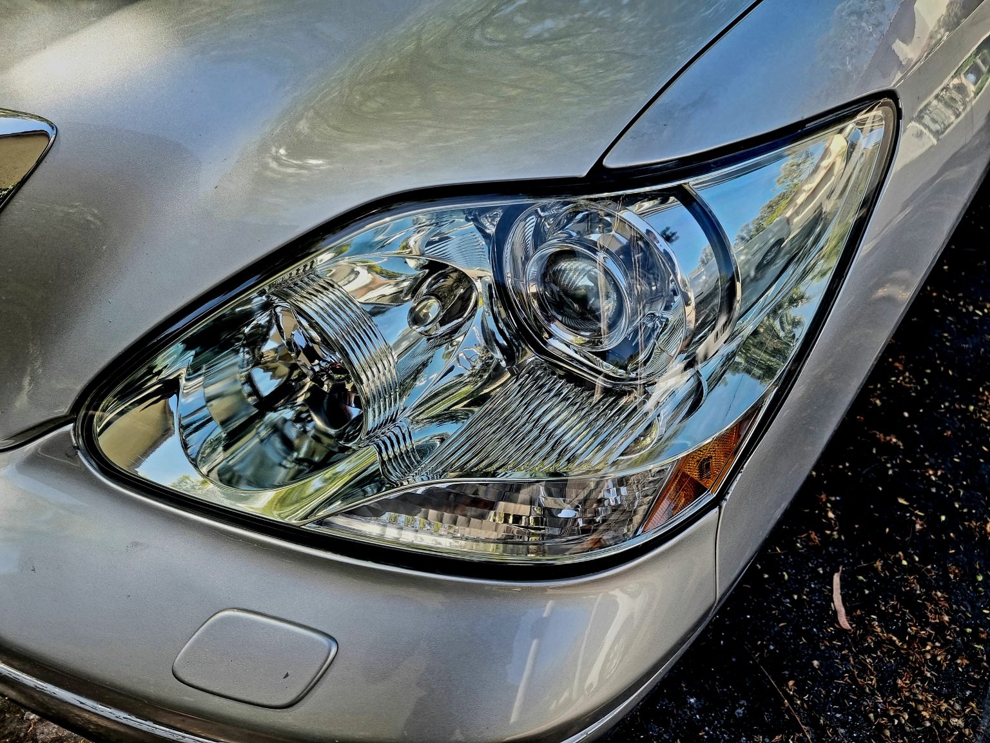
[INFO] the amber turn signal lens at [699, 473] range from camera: 0.872 metres
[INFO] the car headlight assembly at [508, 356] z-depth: 0.838 metres
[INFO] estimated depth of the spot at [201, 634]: 0.812 metres
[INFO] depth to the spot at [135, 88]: 0.850 metres
